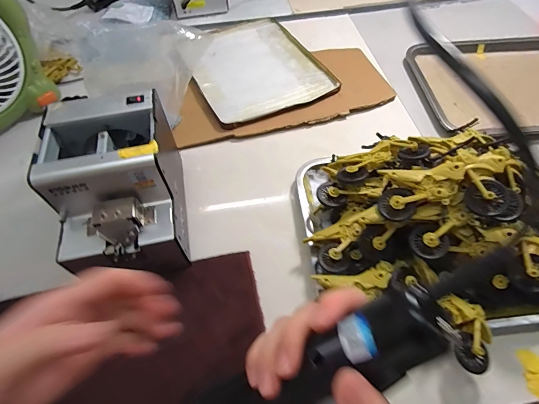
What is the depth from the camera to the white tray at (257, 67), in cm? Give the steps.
Opposite edges: (200, 92), (313, 55)
True span across the line of sight ≈ 23.3 cm
Apparent span = √((313 - 200)² + (92 - 55)²) = 119 px
Focal length ≈ 320 px
Depth = focal length · true span / apparent span = 320 · 23.3 / 119 = 62.7 cm
